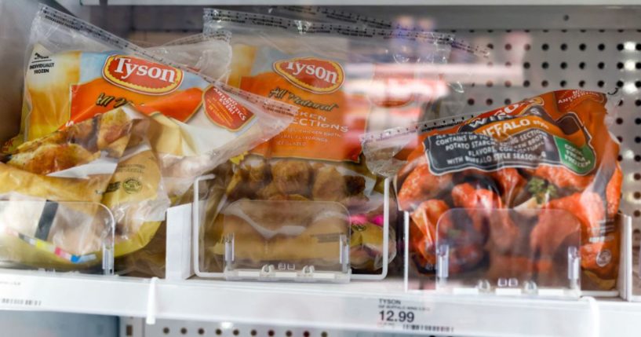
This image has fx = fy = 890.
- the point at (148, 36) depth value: 4.8 ft
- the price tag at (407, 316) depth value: 3.3 ft
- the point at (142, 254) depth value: 3.8 ft
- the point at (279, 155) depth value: 4.0 ft
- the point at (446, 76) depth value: 4.4 ft
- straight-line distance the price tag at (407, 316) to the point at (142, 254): 1.2 ft
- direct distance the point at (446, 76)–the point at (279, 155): 1.0 ft
